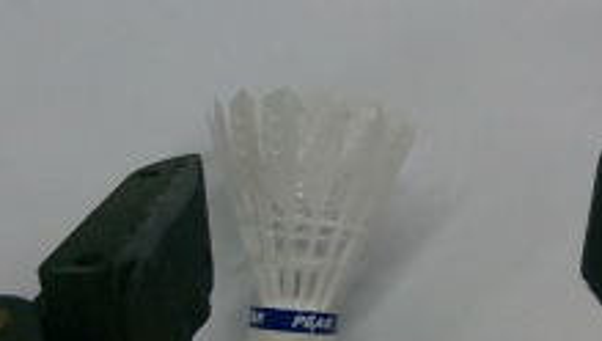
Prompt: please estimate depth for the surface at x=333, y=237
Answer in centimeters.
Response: 16.4 cm.

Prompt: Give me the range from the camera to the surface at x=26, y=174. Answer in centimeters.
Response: 20.5 cm.

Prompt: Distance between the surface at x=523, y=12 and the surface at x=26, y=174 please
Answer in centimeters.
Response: 20.8 cm.

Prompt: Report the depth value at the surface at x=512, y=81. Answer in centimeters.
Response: 24.1 cm.

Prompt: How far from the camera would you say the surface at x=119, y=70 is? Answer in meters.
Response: 0.228 m.

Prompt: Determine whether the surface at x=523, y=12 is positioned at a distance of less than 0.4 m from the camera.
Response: Yes.

